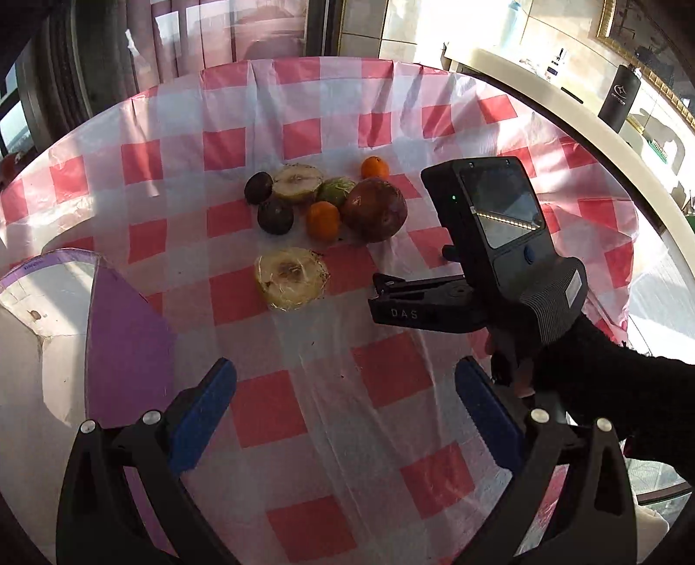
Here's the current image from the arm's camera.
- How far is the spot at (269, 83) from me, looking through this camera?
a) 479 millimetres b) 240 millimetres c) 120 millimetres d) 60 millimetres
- b)
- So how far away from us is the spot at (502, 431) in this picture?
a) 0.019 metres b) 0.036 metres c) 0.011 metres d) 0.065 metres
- d)
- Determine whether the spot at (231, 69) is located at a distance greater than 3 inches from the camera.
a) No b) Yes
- b)
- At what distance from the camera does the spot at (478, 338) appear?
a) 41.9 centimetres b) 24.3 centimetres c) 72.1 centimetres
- b)
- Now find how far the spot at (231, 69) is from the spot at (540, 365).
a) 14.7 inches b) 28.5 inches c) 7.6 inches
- a)
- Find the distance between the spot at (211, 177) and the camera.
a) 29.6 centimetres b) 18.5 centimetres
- a)
